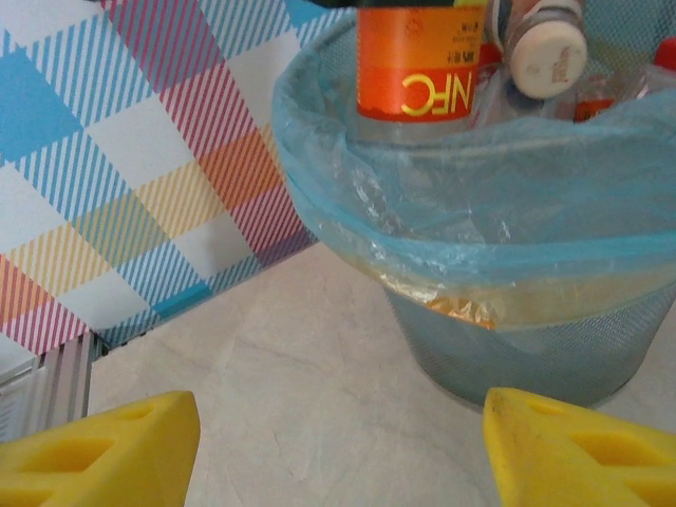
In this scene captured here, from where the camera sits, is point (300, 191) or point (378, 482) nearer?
point (300, 191)

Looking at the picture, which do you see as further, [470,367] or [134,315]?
[134,315]

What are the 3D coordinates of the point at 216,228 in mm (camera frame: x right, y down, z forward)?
(-166, -37, 588)

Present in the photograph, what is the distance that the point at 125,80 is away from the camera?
0.44 m

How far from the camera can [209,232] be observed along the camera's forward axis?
588 millimetres

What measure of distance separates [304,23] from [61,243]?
0.40 m

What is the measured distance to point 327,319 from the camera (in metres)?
0.48

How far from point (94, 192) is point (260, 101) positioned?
229 mm

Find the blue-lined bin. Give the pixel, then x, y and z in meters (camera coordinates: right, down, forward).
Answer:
(507, 254), at (0.071, 0.000, 0.169)

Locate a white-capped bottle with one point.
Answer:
(544, 42)

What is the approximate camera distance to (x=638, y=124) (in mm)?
132

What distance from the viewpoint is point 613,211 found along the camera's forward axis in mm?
152

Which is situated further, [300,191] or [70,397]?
[70,397]

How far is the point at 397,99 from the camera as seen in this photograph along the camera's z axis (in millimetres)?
180

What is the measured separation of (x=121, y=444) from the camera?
67mm

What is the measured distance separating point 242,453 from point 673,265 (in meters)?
0.38

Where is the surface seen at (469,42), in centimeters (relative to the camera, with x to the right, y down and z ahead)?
(5.6, -8.7, 16.8)

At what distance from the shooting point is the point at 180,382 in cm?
48.6

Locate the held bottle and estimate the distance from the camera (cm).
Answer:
(414, 63), 16.9 cm

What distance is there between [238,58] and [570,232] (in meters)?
0.43
